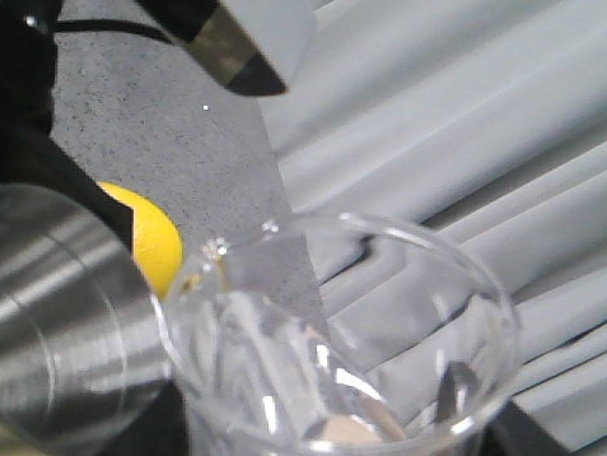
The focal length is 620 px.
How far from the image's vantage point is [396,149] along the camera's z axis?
2.433ft

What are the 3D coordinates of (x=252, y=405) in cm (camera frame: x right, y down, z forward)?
(-0.9, 3.0, 10.5)

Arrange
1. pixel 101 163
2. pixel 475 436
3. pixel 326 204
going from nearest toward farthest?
pixel 475 436, pixel 101 163, pixel 326 204

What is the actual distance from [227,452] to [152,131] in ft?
1.71

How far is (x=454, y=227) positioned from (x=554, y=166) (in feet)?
0.40

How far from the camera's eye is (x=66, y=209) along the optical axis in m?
0.13

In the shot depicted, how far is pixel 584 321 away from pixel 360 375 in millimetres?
507

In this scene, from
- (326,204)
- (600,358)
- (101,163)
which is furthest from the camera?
(326,204)

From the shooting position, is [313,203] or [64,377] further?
[313,203]

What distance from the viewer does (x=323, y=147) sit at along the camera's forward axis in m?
0.80

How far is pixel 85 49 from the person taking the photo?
0.55 meters

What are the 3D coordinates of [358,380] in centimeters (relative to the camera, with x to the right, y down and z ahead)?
(1.0, 2.8, 11.4)

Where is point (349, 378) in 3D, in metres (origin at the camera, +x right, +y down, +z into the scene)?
(0.008, 0.028, 0.114)

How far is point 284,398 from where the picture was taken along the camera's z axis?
0.10 metres

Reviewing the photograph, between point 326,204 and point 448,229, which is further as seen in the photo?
point 326,204

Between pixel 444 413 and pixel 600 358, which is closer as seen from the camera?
pixel 444 413

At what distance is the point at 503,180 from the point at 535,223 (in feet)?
0.29

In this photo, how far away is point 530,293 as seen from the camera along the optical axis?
62.6cm

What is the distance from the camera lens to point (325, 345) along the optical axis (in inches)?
4.72

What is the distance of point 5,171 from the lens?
0.16 m

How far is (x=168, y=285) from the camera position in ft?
1.20

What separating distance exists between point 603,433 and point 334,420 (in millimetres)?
533

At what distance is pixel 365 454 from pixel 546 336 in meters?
0.54
